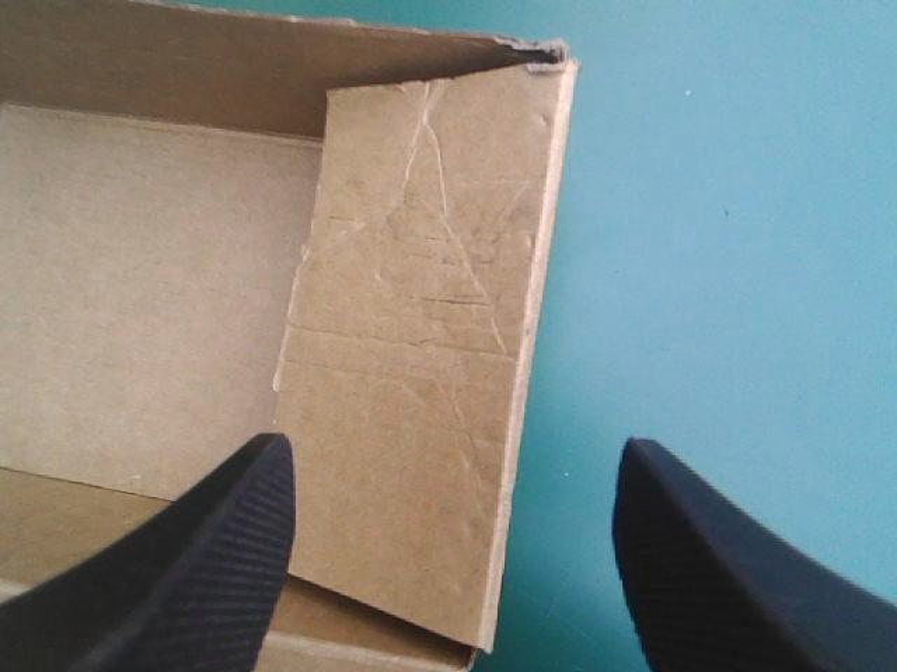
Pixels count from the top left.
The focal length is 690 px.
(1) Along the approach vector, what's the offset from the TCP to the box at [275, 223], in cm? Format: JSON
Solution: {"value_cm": 20.9}
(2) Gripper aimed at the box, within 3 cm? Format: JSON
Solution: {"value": false}
